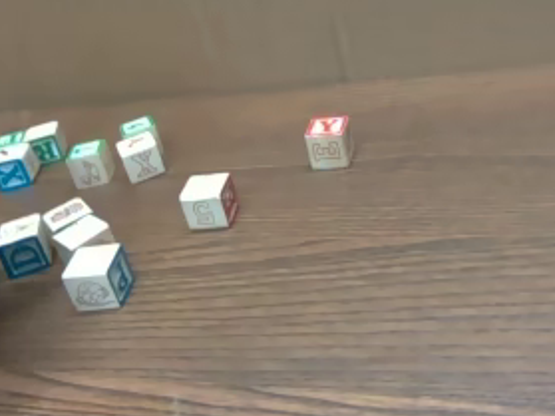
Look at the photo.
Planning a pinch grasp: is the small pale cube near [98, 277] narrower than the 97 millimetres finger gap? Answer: Yes.
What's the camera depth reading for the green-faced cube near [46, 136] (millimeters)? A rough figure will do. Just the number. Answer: 611
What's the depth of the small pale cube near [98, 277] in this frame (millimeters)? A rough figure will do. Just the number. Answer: 394
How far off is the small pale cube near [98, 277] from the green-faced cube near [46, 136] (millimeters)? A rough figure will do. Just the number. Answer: 258
